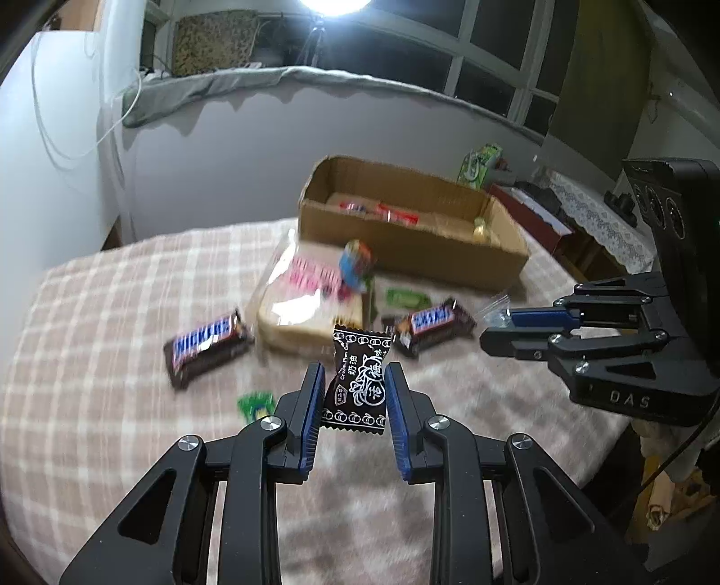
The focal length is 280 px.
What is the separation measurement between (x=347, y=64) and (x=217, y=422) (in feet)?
5.132

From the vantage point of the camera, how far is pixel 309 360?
20.7 cm

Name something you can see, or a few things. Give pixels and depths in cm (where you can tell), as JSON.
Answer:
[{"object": "checked tablecloth", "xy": [113, 360]}, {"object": "black printed candy packet", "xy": [358, 383], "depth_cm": 11.6}]

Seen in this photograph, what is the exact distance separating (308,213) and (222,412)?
186mm

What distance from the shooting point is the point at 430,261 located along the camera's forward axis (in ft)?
0.898

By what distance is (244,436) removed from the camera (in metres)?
0.071

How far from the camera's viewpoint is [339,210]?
0.242 meters

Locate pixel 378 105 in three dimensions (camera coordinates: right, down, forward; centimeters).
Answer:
(6.3, -52.5, 61.9)

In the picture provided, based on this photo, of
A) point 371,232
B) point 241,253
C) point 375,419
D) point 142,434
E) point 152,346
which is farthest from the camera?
point 241,253

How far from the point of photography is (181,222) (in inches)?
25.02

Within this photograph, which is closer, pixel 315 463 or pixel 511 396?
pixel 315 463

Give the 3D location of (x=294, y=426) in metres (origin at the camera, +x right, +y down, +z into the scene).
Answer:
(-0.019, 0.040, 0.078)

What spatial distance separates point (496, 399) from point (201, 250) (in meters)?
0.327

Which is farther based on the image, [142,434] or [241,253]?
[241,253]

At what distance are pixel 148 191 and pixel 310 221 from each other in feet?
1.974

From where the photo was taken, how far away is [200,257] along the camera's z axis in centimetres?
26.4

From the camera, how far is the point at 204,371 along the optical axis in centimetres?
18.2

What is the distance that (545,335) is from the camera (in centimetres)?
12.3
